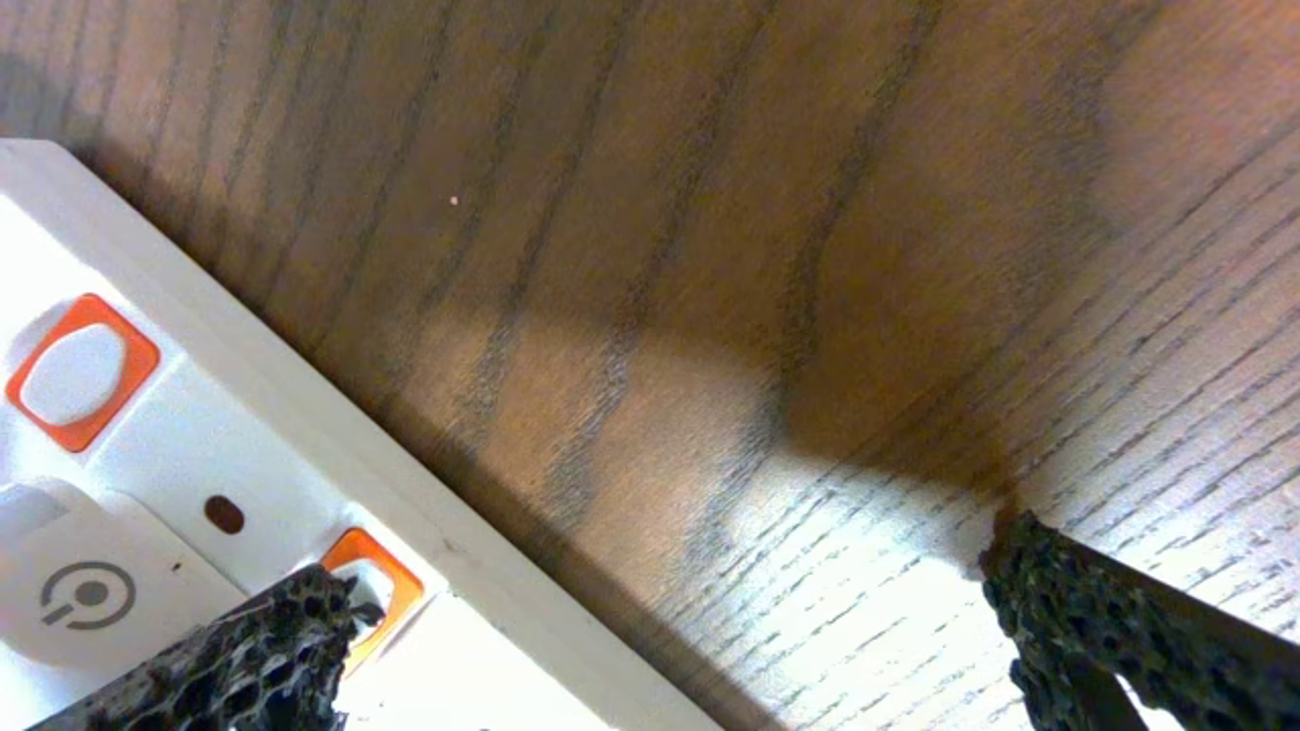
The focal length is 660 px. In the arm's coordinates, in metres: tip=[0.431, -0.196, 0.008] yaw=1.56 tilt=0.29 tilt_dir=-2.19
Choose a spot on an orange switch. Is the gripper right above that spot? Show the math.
Orange switch: at (382, 579)
Spot straight below the gripper: (667, 545)
Error right in the image: about -0.041 m
Error up in the image: about 0.000 m
Image right, in the arm's axes = (cos(yaw), sin(yaw)) = (cos(1.56), sin(1.56)) = (0.011, 1.000)
Image up, in the arm's axes = (-sin(yaw), cos(yaw)) = (-1.000, 0.011)
Move = error right * image right + error up * image up = -0.041 * (0.011, 1.000) + 0.000 * (-1.000, 0.011) = (0.000, -0.041) m
New position = tip + move = (0.431, -0.196) + (0.000, -0.041) = (0.431, -0.237) m
Length of the move = sqrt(0.000^2 + (-0.041)^2) = 0.041 m
Lined up (within 0.02 m)? 0.041 >= 0.02, so no
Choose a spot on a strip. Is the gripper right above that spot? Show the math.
Strip: at (165, 488)
Spot straight below the gripper: (667, 545)
Error right in the image: about -0.074 m
Error up in the image: about 0.013 m
Image right, in the arm's axes = (cos(yaw), sin(yaw)) = (cos(1.56), sin(1.56)) = (0.011, 1.000)
Image up, in the arm's axes = (-sin(yaw), cos(yaw)) = (-1.000, 0.011)
Move = error right * image right + error up * image up = -0.074 * (0.011, 1.000) + 0.013 * (-1.000, 0.011) = (-0.014, -0.074) m
New position = tip + move = (0.431, -0.196) + (-0.014, -0.074) = (0.417, -0.270) m
Length of the move = sqrt((-0.014)^2 + (-0.074)^2) = 0.075 m
Lined up (within 0.02 m)? 0.075 >= 0.02, so no
